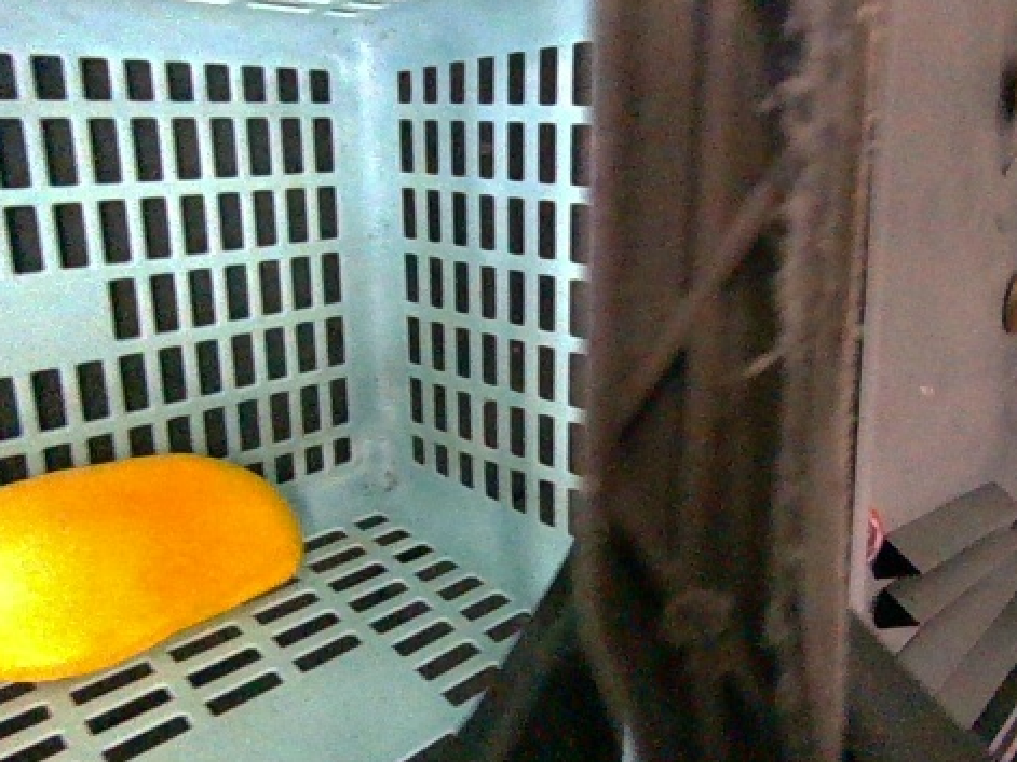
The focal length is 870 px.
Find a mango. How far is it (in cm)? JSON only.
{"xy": [55, 575], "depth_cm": 26.8}
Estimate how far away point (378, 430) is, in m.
0.39
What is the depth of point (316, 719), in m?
0.28
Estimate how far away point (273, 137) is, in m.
0.33
